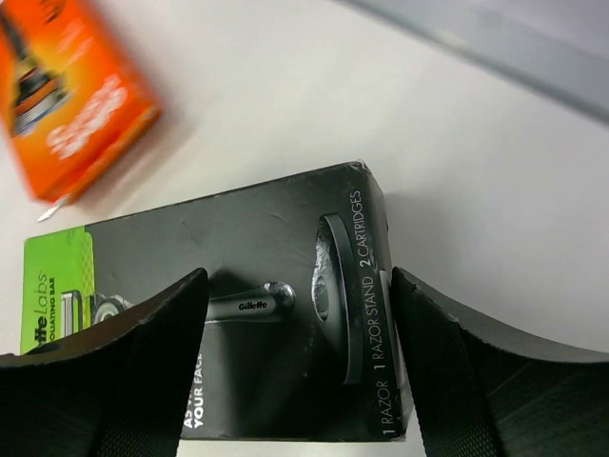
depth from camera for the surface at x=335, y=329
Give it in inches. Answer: 5.0
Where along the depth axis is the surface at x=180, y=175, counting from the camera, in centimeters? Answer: 23.3
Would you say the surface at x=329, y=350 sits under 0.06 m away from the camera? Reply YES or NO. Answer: NO
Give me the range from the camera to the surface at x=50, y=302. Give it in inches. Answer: 7.0
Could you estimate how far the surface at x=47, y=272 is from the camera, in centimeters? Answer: 18.1
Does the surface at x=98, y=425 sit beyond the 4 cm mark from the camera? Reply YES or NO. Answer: YES
